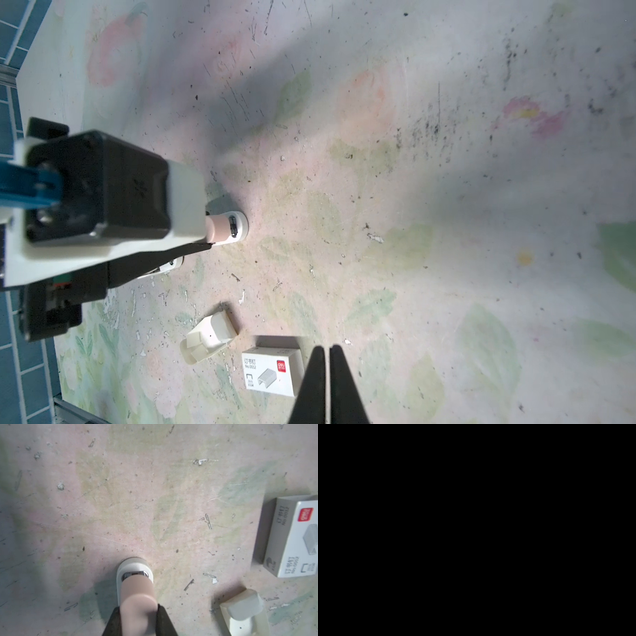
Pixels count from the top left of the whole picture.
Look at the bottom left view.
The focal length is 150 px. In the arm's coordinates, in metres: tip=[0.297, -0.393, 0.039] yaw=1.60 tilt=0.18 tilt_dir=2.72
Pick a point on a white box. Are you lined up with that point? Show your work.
White box: at (300, 537)
Spot straight below the gripper: (137, 612)
Error right in the picture ≈ 0.115 m
Error up in the picture ≈ 0.038 m
Picture right, in the arm's axes = (cos(yaw), sin(yaw)) = (cos(1.60), sin(1.60)) = (-0.029, 1.000)
Picture up, in the arm's axes = (-sin(yaw), cos(yaw)) = (-1.000, -0.029)
Move = error right × picture right + error up × picture up = 0.115 × (-0.029, 1.000) + 0.038 × (-1.000, -0.029) = (-0.041, 0.114) m
Target = tip + move = (0.297, -0.393) + (-0.041, 0.114) = (0.256, -0.279) m
Distance to move = √((-0.041)² + 0.114²) = 0.121 m
Lined up (within 0.02 m)? 0.121 ≥ 0.02, so no
